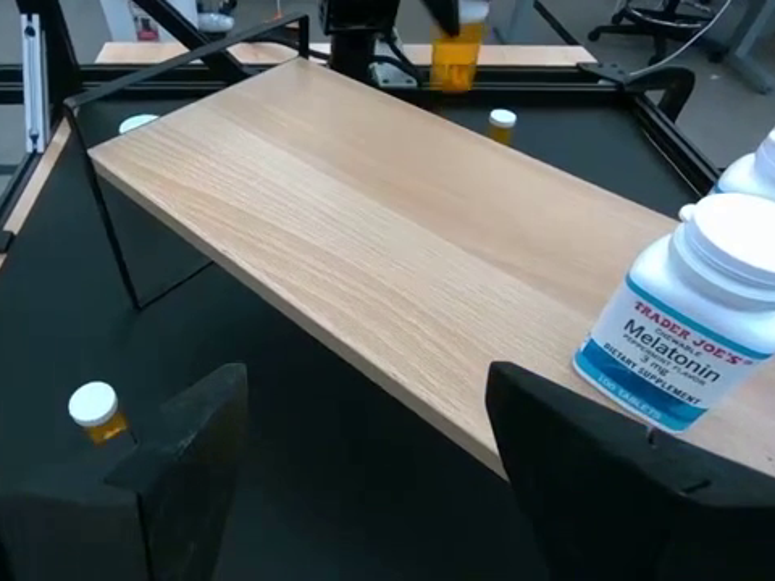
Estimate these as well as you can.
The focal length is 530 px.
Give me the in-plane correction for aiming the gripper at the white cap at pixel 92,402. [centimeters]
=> 14.0 left; 11.0 down
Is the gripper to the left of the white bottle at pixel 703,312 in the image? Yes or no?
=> yes
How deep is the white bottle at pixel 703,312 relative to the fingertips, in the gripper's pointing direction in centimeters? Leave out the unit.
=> 5.9
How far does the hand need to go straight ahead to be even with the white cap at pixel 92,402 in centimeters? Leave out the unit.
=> 16.6
